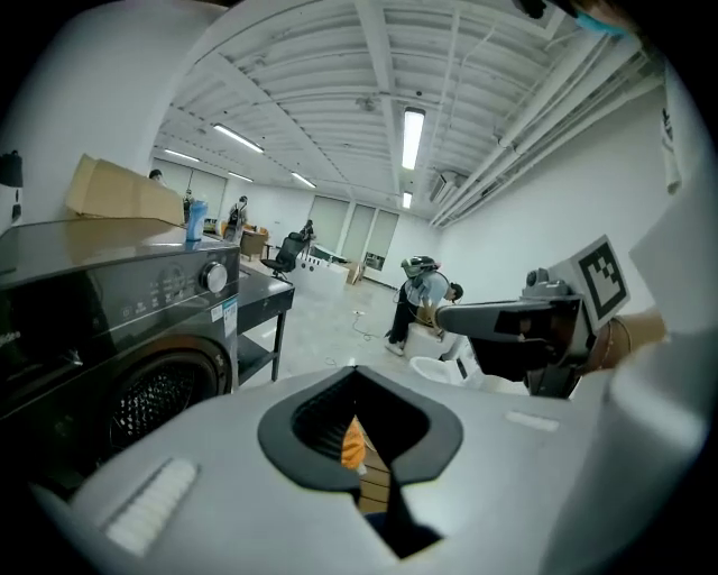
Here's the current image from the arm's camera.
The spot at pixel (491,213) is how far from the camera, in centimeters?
Its depth is about 201.5 cm.
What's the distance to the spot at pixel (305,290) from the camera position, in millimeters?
It's about 3375 mm away.
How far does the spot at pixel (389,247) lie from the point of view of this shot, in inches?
That's 190.0 in.
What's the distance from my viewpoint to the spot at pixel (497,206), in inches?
74.2 in, roughly.
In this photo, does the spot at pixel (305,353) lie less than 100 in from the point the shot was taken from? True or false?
True.
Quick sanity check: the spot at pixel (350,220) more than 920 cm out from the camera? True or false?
False.
